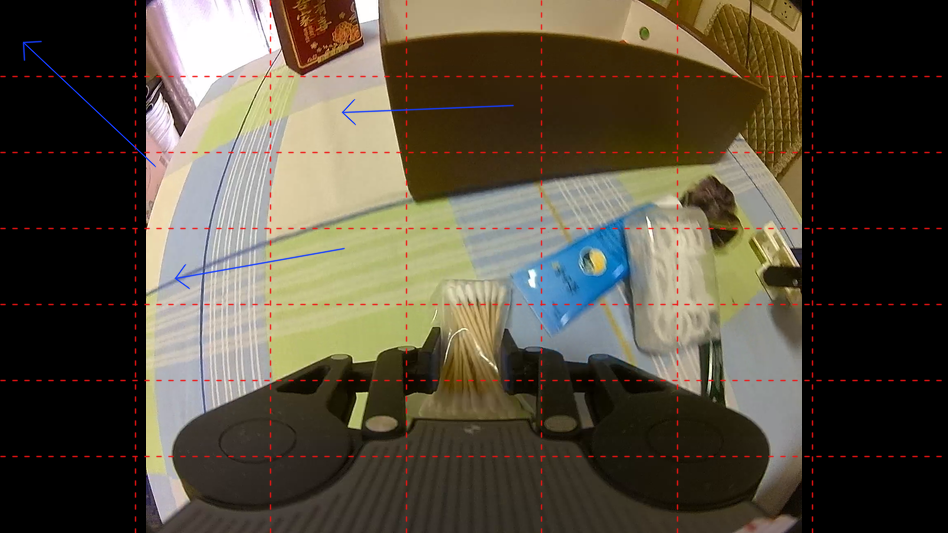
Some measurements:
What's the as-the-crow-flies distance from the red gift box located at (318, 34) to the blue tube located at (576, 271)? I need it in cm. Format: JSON {"result_cm": 41.0}
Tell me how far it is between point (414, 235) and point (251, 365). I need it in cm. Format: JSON {"result_cm": 14.7}
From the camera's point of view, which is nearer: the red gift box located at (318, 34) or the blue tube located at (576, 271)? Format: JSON {"result": "blue tube"}
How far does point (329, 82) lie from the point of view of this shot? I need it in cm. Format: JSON {"result_cm": 29.8}
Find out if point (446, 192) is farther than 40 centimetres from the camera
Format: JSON {"result": false}
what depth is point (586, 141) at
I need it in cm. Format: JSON {"result_cm": 19.6}
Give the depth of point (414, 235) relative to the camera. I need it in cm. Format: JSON {"result_cm": 20.4}
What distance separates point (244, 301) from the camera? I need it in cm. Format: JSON {"result_cm": 17.6}
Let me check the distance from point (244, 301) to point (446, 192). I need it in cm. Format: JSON {"result_cm": 17.1}
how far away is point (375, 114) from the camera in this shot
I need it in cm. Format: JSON {"result_cm": 26.4}
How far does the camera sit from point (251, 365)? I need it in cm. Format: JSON {"result_cm": 15.7}
